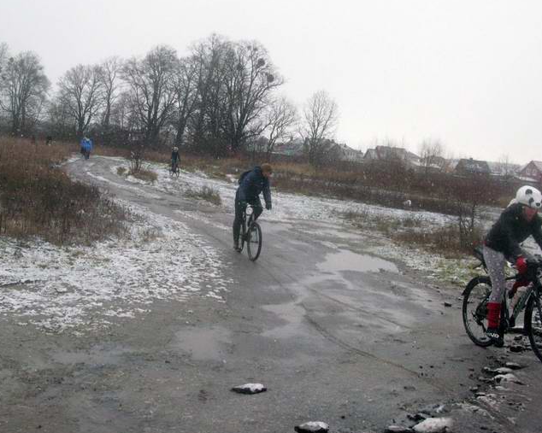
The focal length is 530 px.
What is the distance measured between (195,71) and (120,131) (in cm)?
1487

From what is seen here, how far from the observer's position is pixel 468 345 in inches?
260

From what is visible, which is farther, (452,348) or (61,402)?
(452,348)

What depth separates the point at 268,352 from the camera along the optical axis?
5.82 meters

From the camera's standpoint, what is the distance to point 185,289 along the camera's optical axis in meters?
8.12

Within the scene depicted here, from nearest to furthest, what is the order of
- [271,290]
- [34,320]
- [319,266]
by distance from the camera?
[34,320]
[271,290]
[319,266]

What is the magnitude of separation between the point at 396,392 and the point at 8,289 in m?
4.98

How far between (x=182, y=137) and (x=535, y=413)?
71.6 m

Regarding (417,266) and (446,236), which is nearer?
(417,266)

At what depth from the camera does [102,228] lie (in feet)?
37.2

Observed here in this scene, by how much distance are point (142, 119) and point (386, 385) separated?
7450 cm

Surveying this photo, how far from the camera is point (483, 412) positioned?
14.8 feet

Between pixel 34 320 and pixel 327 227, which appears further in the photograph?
pixel 327 227

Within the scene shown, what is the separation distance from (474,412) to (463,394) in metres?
0.43

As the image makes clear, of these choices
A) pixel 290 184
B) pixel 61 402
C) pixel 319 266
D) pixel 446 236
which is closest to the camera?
pixel 61 402

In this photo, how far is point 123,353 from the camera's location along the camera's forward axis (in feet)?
17.6

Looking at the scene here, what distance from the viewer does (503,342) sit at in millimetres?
6473

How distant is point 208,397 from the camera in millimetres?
4505

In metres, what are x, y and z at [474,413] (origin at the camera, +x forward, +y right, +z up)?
(4.47, 1.70, -1.64)

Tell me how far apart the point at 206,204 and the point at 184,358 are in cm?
1531

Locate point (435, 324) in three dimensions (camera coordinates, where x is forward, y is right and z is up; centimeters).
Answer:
(755, 231, -153)

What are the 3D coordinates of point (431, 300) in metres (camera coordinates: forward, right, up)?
(9.19, 2.75, -1.43)

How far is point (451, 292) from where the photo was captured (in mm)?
10023
